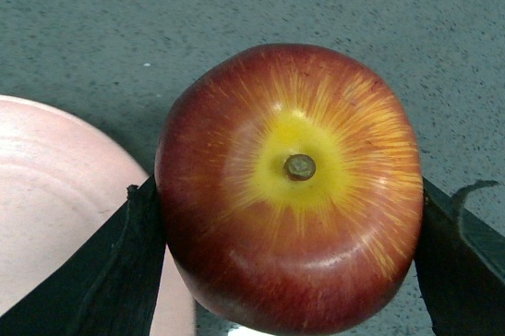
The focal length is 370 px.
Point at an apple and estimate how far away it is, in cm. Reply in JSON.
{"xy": [289, 174], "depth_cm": 8.0}
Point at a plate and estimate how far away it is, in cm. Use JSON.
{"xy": [41, 178], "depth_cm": 19.3}
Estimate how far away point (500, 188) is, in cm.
24.3
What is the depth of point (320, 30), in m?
0.268
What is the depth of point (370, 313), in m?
0.082
